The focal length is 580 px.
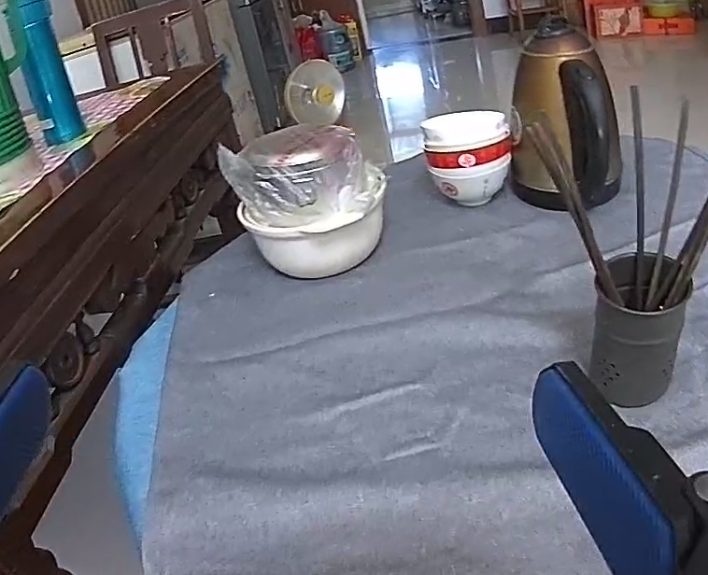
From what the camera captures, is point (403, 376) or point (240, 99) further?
point (240, 99)

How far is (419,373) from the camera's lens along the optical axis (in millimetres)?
514

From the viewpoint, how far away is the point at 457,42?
13.890ft

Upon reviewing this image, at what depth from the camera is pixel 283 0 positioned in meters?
3.687

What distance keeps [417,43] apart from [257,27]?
6.879 feet

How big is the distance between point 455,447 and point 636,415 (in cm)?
14.9

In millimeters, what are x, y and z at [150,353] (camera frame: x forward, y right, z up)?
(597, -218, -76)

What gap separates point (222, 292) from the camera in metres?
0.681

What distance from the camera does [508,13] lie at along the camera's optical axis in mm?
4221

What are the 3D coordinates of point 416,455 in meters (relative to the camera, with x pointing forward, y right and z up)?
(0.436, 0.050, -0.132)

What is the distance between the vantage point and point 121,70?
62.81 inches

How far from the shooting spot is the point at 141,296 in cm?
68.2

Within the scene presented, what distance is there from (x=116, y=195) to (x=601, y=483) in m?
0.648

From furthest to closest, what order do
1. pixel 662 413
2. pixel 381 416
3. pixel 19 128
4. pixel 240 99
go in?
pixel 240 99, pixel 19 128, pixel 381 416, pixel 662 413

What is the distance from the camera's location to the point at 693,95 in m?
2.496

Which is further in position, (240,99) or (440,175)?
(240,99)

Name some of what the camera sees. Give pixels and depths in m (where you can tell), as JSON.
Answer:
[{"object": "dark grey perforated utensil holder", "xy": [638, 332], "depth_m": 0.381}, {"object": "bronze kettle", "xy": [562, 122]}, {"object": "wrapped pot", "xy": [310, 206], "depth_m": 0.614}]

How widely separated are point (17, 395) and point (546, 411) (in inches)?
4.12
